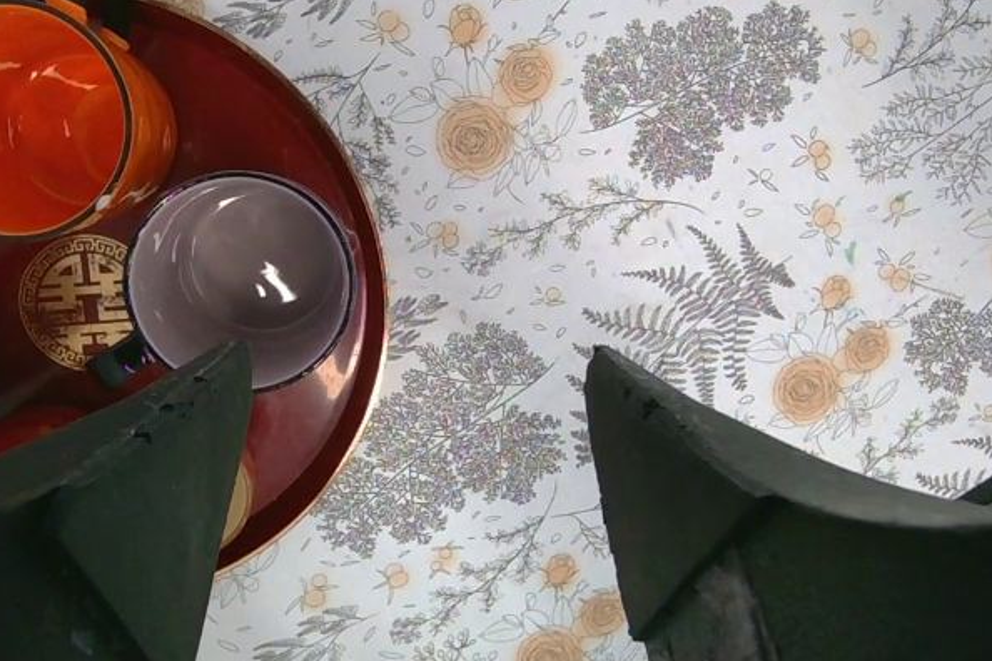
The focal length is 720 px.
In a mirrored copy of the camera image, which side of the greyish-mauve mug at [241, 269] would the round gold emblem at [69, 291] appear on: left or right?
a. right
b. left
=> a
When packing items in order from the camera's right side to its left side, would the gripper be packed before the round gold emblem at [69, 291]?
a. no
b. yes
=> b
